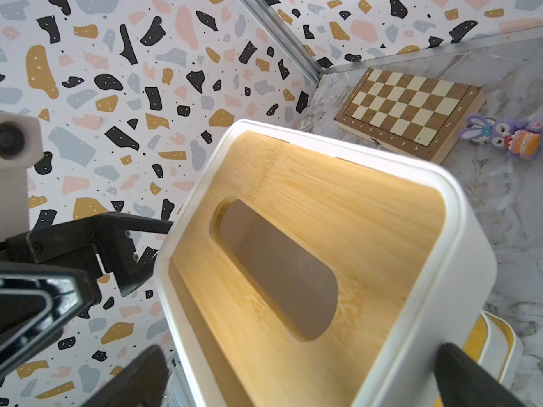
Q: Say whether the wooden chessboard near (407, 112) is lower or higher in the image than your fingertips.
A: higher
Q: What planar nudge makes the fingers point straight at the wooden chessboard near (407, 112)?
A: 17.0 cm to the right, 0.9 cm up
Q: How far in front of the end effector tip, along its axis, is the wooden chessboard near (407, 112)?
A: about 40.7 cm
